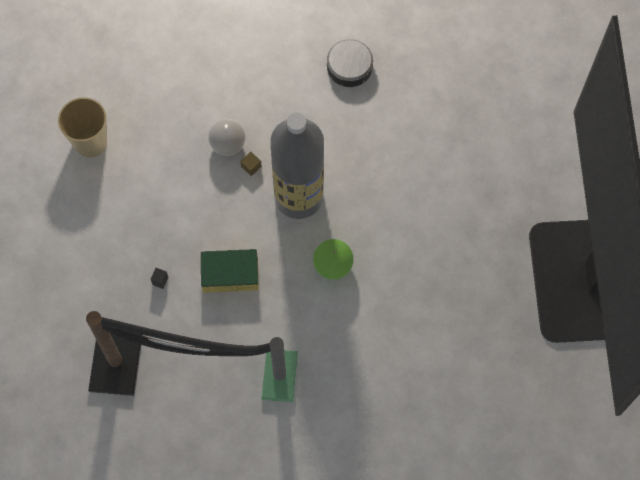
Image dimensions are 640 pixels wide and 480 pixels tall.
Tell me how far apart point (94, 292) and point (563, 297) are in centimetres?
81.3

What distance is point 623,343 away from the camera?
6.879 ft

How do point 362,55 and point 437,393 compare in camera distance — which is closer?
point 437,393

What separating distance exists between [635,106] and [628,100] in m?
0.515

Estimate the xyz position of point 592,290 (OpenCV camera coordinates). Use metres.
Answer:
(0.469, 0.087, 2.350)

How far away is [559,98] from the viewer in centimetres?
250.8

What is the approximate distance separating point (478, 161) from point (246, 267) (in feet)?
1.534

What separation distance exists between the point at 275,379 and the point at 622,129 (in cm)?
71.5

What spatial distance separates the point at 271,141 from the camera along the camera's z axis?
2217 millimetres

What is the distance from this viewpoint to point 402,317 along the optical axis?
236.0 cm

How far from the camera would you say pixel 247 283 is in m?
2.340

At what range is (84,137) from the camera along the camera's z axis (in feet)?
8.114

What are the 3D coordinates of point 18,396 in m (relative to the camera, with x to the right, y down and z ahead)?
(-0.510, 0.265, 2.310)

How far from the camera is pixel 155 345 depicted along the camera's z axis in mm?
2193

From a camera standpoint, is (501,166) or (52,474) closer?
(52,474)

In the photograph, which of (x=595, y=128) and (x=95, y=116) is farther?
(x=95, y=116)

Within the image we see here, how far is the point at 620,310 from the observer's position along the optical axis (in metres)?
2.104
